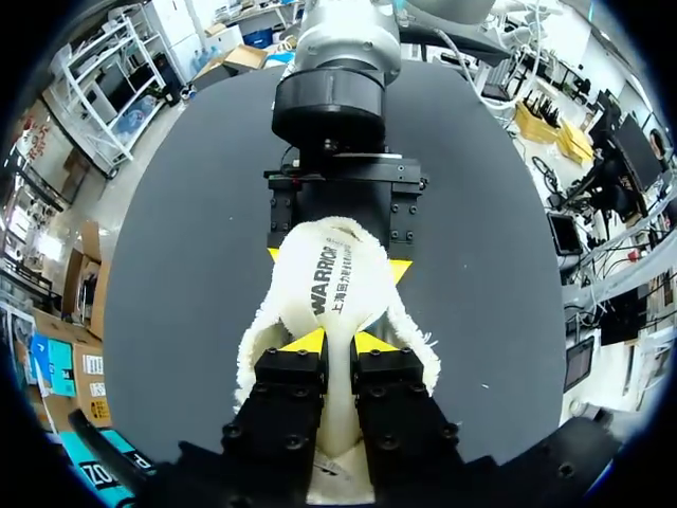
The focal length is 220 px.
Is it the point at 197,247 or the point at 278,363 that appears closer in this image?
the point at 278,363

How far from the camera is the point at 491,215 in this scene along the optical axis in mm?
217

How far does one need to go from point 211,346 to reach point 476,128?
1.520 ft

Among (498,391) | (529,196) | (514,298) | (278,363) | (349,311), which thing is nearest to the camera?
(278,363)

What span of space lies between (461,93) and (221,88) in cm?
54.8

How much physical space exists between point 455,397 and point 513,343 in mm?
83

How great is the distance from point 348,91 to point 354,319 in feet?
0.365

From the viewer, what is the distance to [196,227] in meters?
0.236

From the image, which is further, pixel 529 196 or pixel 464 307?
pixel 529 196

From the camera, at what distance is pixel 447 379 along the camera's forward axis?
6.33 inches

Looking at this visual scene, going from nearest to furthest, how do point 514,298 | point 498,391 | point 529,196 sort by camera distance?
point 498,391
point 514,298
point 529,196

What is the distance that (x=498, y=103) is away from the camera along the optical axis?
1027 millimetres

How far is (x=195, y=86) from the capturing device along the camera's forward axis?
2.512ft

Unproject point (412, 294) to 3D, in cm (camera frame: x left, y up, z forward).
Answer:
(-6.5, -4.2, 19.3)

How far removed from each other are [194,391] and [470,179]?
40.4 cm

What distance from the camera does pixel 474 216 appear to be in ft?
0.712

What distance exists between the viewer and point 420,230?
0.215 m

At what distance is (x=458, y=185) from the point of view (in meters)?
0.232

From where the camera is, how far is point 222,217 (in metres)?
0.237

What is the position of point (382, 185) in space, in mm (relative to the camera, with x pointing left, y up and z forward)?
(-46, 69, 236)

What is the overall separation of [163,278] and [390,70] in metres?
0.333

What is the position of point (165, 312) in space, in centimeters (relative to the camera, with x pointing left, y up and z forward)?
(20.8, -7.6, 19.8)

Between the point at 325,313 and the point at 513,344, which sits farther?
the point at 513,344
